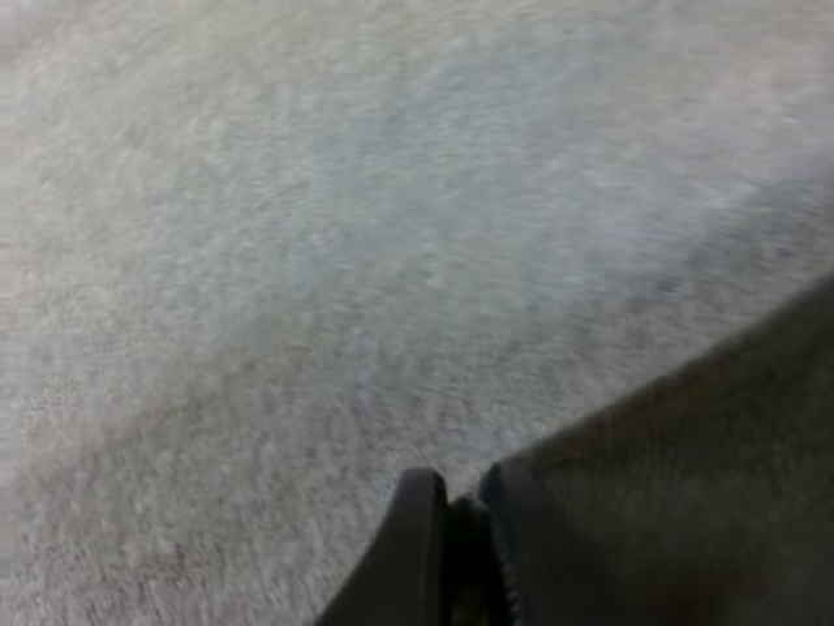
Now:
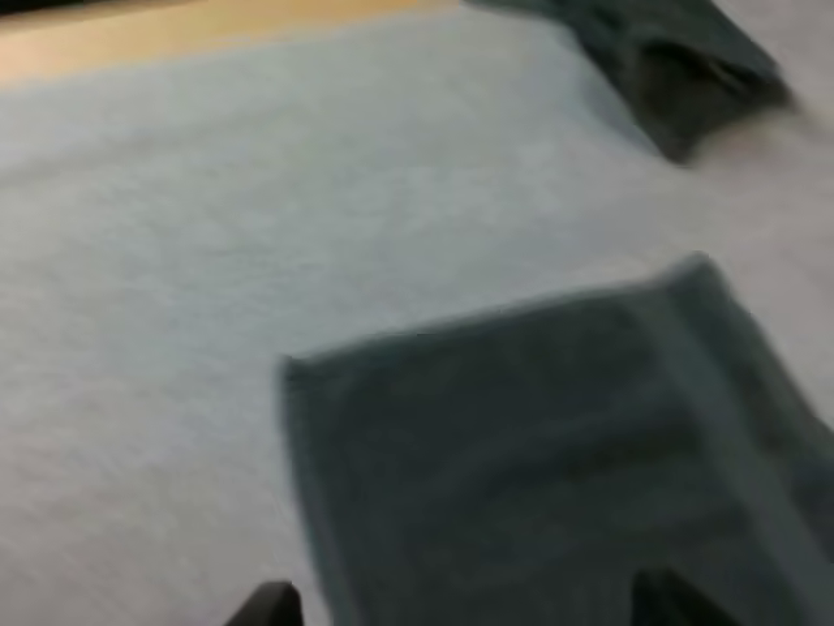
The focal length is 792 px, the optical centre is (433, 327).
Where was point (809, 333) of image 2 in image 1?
out of view
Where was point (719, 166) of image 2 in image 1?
out of view
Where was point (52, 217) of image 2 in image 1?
out of view
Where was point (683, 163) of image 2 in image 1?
out of view
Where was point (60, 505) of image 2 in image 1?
out of view
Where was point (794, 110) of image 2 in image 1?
out of view
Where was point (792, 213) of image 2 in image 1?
out of view
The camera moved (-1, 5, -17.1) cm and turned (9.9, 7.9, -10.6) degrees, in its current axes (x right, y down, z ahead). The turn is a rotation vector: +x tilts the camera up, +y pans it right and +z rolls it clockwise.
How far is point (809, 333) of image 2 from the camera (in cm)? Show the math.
In image 1: out of view, so can't triangulate
Depth by eye ≈ 42.3 cm
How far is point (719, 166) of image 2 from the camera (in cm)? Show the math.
In image 1: out of view, so can't triangulate
Depth by eye ≈ 47.0 cm
